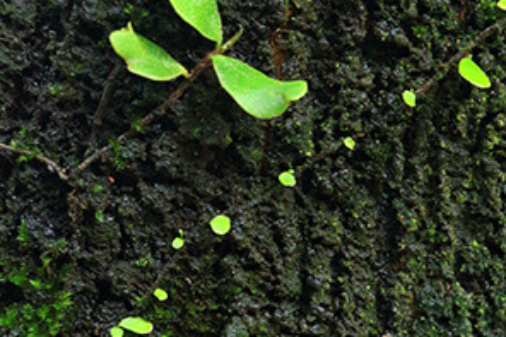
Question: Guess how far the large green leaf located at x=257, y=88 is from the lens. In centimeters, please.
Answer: 23.2 centimeters

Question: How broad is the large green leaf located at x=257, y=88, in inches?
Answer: 0.5 inches

